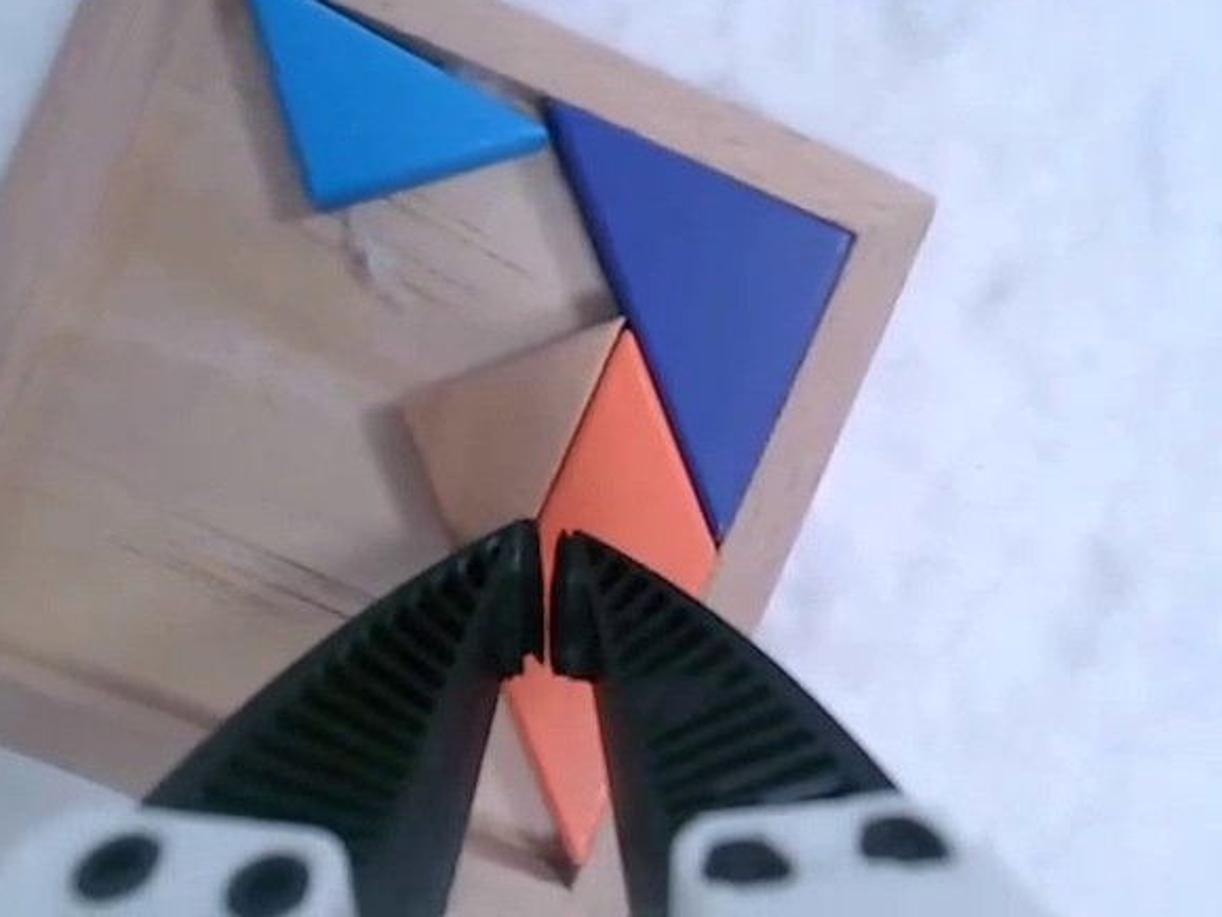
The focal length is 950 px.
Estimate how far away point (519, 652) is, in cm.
11.9
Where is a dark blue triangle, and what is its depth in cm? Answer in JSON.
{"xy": [715, 296], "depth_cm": 13.7}
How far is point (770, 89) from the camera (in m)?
0.14
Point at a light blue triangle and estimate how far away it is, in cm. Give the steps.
Pixel: (369, 102)
Opposite edges: (313, 205), (399, 43)
Size in the image = sqrt((399 - 313)**2 + (205 - 43)**2) = 183 px
True size ~ 2.6 cm
Distance = focal length * true size / size in the image = 950 * 2.6 / 183 = 13.5 cm
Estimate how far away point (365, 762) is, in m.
0.09
